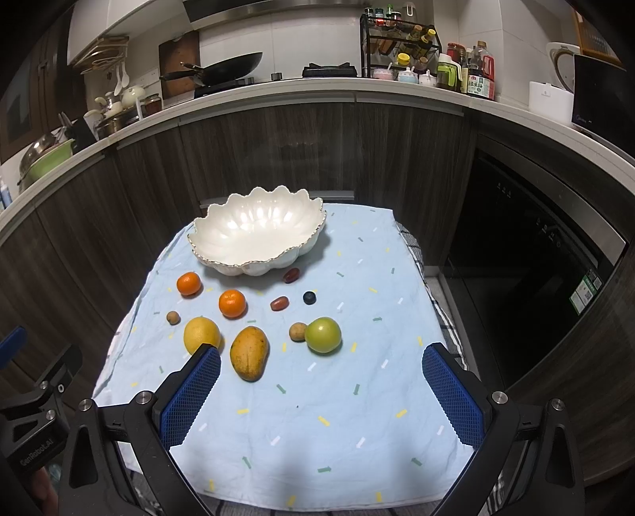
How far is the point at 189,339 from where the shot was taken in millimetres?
288

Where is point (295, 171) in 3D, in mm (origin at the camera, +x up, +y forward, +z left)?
(337, 753, 86)

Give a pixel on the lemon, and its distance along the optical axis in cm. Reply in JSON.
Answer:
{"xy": [201, 333], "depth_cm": 29.3}

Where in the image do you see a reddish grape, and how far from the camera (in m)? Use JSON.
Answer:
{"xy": [279, 303], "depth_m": 0.379}

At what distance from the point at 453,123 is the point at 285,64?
2.835ft

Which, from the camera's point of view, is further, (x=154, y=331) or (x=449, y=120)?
(x=449, y=120)

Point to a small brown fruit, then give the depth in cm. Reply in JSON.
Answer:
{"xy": [297, 331], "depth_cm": 32.9}

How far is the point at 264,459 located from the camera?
0.698ft

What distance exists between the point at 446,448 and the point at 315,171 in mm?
787

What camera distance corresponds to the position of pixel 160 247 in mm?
985

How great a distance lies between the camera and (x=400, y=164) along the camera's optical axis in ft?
2.344

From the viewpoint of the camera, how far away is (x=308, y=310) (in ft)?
1.245

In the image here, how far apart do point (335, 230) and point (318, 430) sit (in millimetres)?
408

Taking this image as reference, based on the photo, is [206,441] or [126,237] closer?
[206,441]

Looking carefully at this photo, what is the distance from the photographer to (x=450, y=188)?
750 millimetres

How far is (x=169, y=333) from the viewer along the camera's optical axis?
342mm

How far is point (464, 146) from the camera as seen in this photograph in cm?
63.1

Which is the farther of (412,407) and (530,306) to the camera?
(530,306)

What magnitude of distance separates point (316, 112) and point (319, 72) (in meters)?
0.247

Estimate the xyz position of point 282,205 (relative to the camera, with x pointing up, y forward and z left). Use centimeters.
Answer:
(16.4, 56.6, 9.2)
